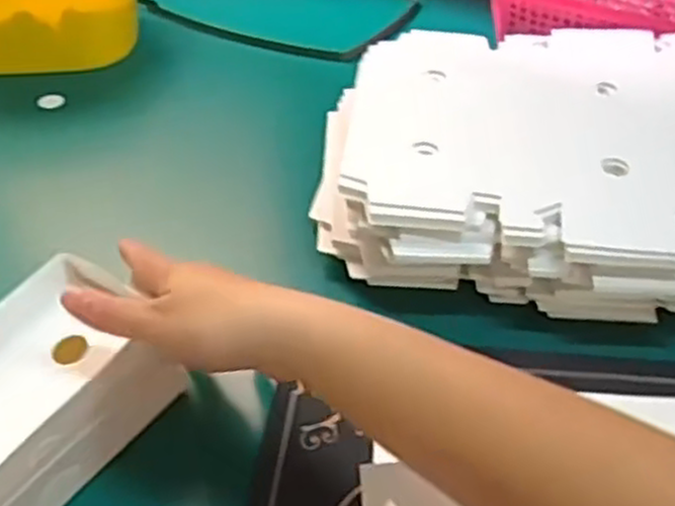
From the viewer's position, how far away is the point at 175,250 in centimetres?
126.5

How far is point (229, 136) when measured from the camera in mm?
954

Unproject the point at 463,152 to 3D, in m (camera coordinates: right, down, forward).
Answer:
(0.092, -0.072, 0.569)

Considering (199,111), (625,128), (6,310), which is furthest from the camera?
(199,111)

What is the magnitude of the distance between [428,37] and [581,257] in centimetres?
26.5

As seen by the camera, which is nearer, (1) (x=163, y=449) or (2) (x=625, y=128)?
(1) (x=163, y=449)

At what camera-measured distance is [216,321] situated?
0.393 m

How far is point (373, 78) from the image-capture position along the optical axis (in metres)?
0.631

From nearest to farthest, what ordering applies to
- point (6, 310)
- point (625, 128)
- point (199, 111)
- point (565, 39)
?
point (6, 310), point (625, 128), point (565, 39), point (199, 111)

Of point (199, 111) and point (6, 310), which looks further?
point (199, 111)

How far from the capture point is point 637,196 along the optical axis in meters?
0.529

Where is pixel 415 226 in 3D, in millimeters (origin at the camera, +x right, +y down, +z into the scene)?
(52, -18, 527)

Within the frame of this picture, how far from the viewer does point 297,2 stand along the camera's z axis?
894mm

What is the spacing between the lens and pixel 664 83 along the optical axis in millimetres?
603

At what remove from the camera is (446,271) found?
1.822 ft

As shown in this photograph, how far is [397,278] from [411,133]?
4.24 inches

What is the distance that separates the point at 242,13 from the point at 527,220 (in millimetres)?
478

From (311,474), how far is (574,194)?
24.8 cm

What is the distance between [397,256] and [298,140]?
417mm

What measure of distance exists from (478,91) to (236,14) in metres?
0.345

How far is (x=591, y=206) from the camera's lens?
1.688ft

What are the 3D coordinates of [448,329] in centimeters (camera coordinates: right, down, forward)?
(7.9, 5.4, 56.1)

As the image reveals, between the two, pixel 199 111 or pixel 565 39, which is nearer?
pixel 565 39
